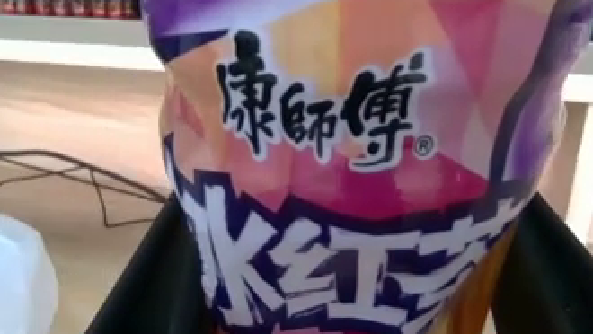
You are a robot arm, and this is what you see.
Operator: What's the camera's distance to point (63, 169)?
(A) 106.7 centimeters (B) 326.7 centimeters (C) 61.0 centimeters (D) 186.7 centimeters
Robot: (C) 61.0 centimeters
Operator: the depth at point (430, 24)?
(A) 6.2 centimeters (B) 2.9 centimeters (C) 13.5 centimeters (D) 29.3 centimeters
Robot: (A) 6.2 centimeters
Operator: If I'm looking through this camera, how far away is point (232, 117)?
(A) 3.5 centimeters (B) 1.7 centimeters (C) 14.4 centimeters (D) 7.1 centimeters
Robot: (D) 7.1 centimeters
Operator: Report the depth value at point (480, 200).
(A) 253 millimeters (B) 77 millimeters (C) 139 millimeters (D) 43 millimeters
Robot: (B) 77 millimeters
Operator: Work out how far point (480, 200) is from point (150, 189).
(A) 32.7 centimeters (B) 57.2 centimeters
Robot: (B) 57.2 centimeters
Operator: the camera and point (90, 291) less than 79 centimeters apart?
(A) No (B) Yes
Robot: (B) Yes
